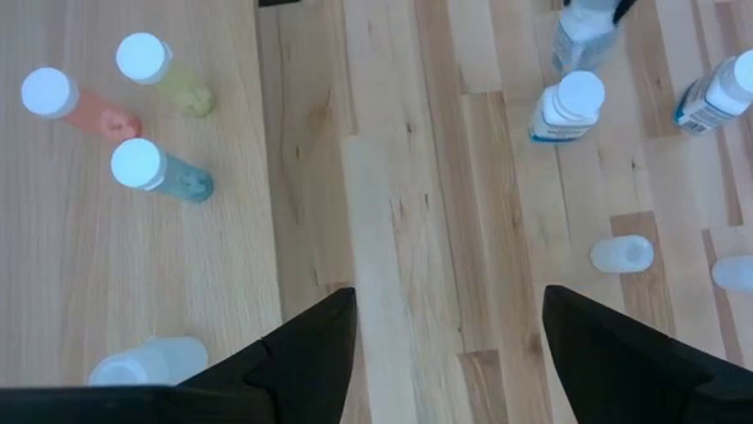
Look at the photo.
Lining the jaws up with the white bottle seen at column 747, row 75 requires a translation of 27 cm to the right and 6 cm up.
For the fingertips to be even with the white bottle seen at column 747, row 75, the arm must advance 27 cm.
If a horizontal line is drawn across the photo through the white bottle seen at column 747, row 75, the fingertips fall below it.
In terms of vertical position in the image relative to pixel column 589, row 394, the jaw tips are further up.
